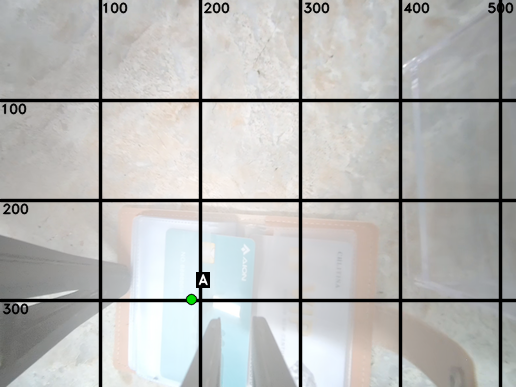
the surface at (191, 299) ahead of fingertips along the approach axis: 4 cm.
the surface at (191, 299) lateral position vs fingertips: Left 3 cm.
